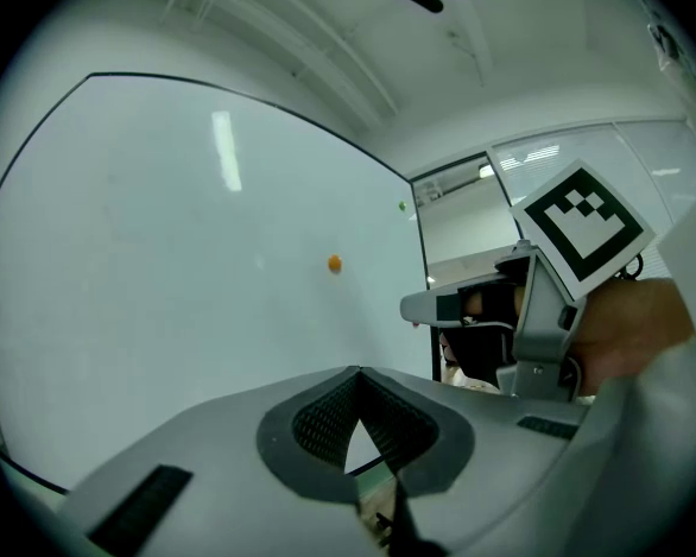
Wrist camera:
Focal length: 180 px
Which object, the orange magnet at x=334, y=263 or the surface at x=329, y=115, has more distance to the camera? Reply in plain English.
From the camera's viewpoint, the farther of the orange magnet at x=334, y=263 and the surface at x=329, y=115 is the surface at x=329, y=115.

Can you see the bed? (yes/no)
no

